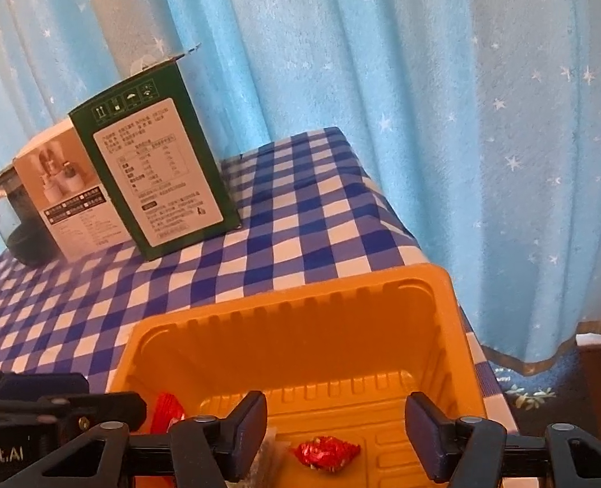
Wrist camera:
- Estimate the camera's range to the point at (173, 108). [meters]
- That's 0.392 meters.
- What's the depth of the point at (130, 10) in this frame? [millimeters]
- 557 millimeters.
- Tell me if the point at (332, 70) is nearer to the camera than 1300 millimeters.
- yes
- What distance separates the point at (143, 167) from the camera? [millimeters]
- Somewhere near 419 millimeters.
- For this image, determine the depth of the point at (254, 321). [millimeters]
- The point at (254, 321) sits about 260 millimeters away.
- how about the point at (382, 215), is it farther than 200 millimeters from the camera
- yes
